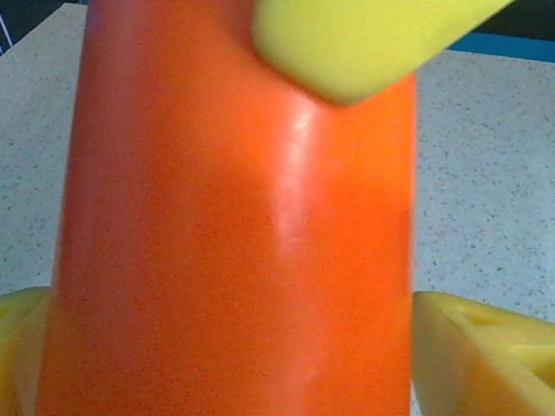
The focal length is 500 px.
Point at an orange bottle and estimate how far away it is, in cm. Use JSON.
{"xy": [231, 305], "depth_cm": 5.2}
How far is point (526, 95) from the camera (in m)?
0.490
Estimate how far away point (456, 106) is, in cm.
48.3
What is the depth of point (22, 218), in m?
0.409
